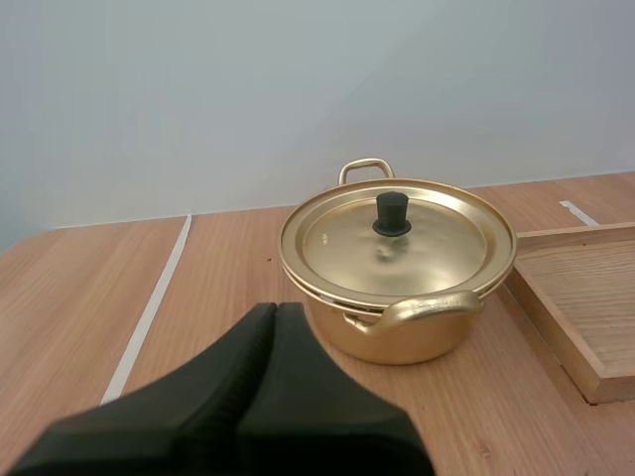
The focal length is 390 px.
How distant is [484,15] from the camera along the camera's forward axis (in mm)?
398

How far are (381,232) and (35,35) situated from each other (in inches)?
15.71

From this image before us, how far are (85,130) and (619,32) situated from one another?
1.973 feet

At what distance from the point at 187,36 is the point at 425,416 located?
408 millimetres

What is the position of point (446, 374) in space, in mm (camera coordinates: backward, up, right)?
(-267, -96, 85)

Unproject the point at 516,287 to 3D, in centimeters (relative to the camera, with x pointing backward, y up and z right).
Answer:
(-32.4, -4.2, 16.2)

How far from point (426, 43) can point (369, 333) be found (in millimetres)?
328

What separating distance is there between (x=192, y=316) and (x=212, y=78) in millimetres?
254

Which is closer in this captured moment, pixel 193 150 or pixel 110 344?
pixel 110 344

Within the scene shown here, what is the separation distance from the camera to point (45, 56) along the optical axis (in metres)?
0.394

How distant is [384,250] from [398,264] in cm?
1.7

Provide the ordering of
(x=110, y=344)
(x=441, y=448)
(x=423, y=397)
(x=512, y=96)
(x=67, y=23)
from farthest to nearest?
1. (x=512, y=96)
2. (x=67, y=23)
3. (x=110, y=344)
4. (x=423, y=397)
5. (x=441, y=448)

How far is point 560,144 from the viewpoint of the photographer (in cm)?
47.8

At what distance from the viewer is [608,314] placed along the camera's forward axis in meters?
0.295

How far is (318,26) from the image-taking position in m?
0.395

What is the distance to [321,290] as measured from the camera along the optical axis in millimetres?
240

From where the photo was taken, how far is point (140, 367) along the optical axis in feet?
0.956

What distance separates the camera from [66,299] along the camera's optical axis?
0.370 meters

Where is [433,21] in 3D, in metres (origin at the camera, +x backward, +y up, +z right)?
(-0.398, 0.225, 0.113)

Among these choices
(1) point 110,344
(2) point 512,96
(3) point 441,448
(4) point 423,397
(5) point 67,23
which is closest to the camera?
(3) point 441,448

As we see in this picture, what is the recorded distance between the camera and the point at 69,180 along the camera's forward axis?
468mm

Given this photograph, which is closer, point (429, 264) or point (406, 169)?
point (429, 264)

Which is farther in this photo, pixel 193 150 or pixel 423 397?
pixel 193 150
